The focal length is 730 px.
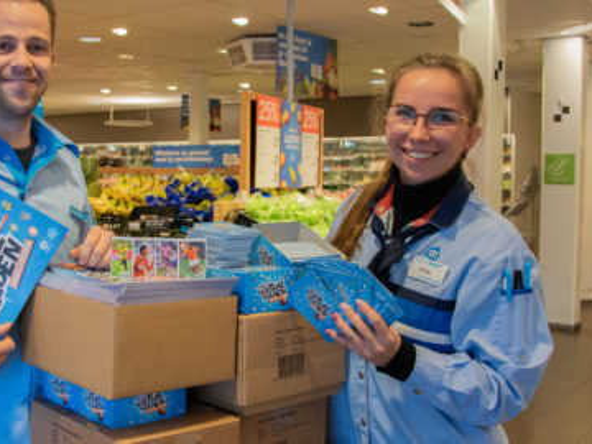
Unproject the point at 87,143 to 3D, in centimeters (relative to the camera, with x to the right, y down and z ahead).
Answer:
(-604, -227, 2068)

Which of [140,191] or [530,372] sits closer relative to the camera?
[530,372]

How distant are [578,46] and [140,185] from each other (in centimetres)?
600

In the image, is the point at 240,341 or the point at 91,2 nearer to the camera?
the point at 240,341

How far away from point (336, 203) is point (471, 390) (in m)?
2.62

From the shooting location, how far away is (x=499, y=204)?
248 inches

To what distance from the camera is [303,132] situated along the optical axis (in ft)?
19.3

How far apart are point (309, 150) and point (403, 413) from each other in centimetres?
461

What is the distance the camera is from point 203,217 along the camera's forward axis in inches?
153

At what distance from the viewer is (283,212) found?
3484 mm

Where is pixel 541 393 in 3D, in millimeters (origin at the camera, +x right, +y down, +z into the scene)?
(1941, 1365, 5976)

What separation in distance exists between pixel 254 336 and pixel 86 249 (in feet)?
1.40

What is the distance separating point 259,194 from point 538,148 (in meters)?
13.7

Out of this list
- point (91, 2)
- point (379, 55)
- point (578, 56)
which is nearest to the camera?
point (91, 2)

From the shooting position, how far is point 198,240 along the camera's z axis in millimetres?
1302

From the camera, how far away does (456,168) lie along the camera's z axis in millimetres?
1603

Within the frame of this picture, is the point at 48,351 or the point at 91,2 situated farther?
the point at 91,2

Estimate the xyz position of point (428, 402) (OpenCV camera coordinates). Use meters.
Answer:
(0.27, 0.37, 1.52)

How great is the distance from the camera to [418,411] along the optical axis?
153cm

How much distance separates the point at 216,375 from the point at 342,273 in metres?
0.29

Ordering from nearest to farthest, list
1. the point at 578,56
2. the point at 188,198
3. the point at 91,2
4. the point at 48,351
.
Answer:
the point at 48,351
the point at 188,198
the point at 91,2
the point at 578,56

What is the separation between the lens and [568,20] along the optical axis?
27.1 ft

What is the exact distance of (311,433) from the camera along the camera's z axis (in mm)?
1483
